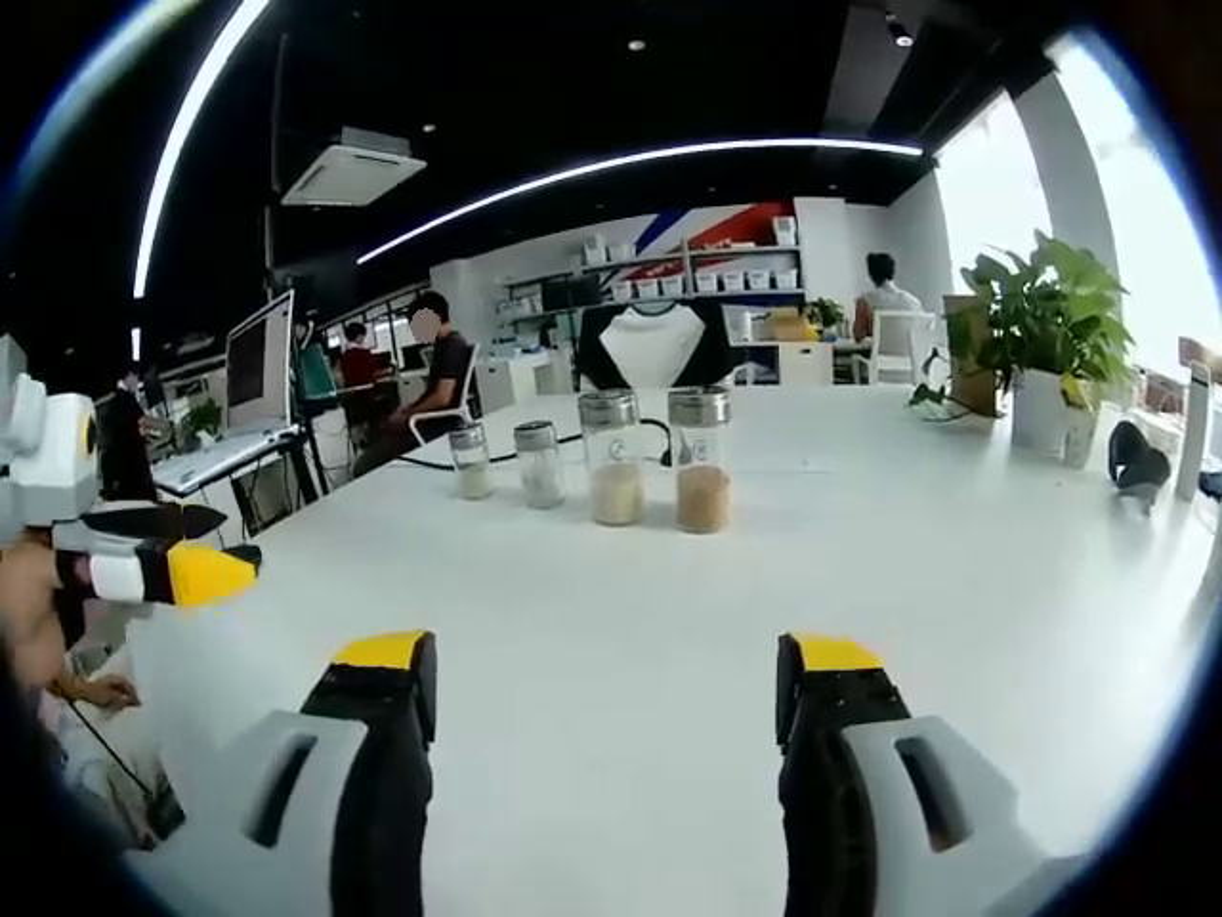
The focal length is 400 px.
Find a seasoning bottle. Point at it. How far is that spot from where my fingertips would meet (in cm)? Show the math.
Where the fingertips would meet: at (638, 621), depth ≈ 12.8 cm
Seasoning bottle: at (608, 411), depth ≈ 35.9 cm
Forward = object depth - fingertip depth = 35.9 - 12.8 = 23.1 cm
Right of the fingertips ≈ -0.8 cm
Down from the fingertips ≈ -9.6 cm
Distance = sqrt(forward^2 + right^2 + down^2) = sqrt(23.1^2 + (-0.8)^2 + (-9.6)^2) = 25.0 cm
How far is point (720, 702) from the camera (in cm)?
18.0
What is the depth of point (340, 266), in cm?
155.4
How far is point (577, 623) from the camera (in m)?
0.261
